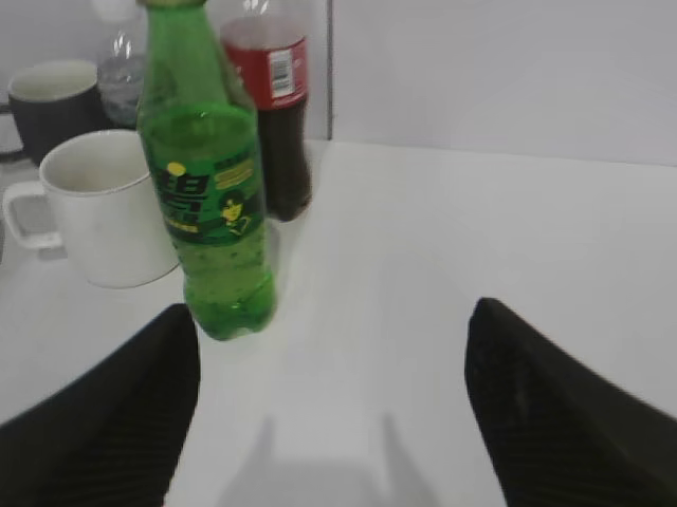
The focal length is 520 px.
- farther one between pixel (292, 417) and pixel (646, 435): pixel (292, 417)
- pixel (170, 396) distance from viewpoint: 10.1 cm
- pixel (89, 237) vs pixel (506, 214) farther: pixel (506, 214)
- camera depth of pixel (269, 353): 33.5 cm
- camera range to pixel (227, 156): 25.4 cm
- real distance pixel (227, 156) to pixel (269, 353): 14.1 cm
